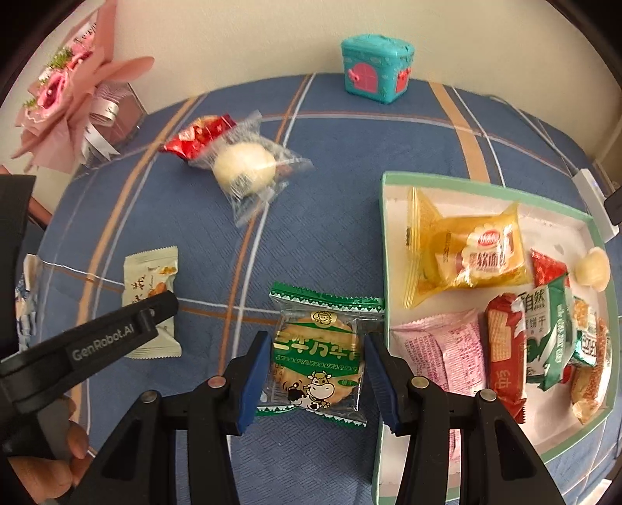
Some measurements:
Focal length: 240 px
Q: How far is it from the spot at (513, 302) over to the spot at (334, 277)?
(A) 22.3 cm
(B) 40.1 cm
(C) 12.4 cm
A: C
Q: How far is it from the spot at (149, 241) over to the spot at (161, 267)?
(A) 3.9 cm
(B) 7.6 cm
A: B
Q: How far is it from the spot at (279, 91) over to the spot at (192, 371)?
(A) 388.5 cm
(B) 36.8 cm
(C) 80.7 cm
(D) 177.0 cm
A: B
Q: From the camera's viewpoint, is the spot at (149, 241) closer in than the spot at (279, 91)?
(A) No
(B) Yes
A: B
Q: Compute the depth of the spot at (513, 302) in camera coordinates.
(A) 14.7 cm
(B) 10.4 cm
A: B
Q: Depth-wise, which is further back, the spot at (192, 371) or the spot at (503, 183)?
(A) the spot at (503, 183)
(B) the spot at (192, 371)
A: A
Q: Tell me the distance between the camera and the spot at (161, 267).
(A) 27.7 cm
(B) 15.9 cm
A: B
